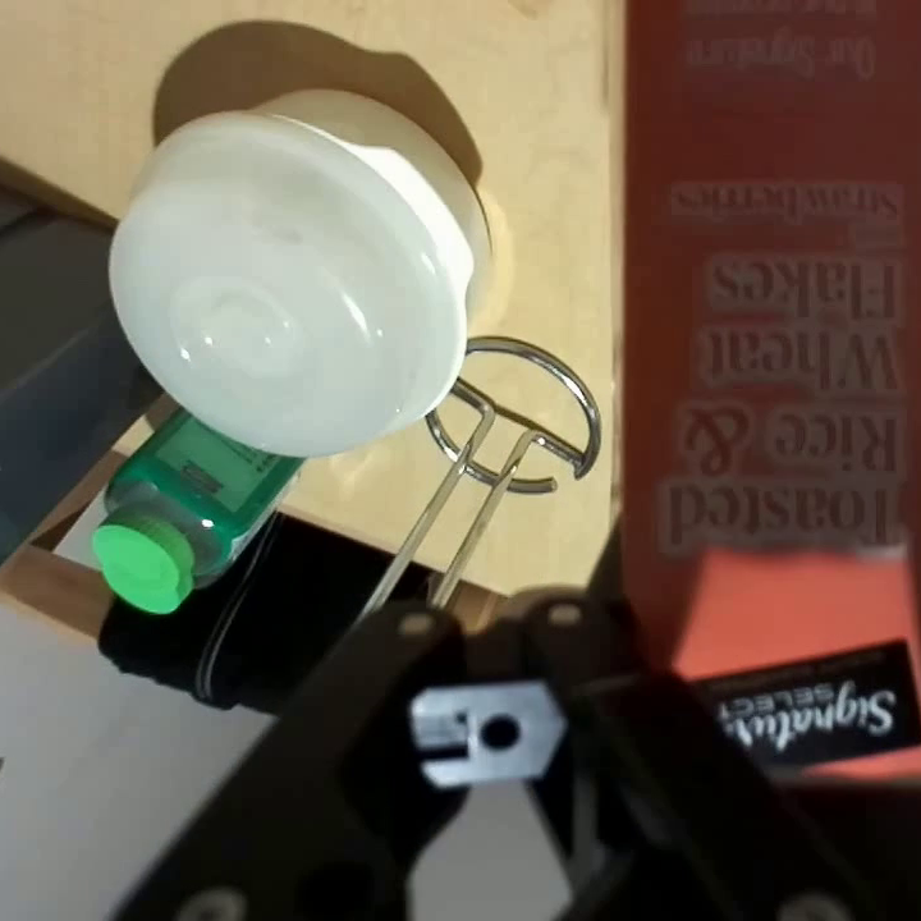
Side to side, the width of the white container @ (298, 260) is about 18.4 cm.
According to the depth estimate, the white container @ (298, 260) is 47.5 cm from the camera.
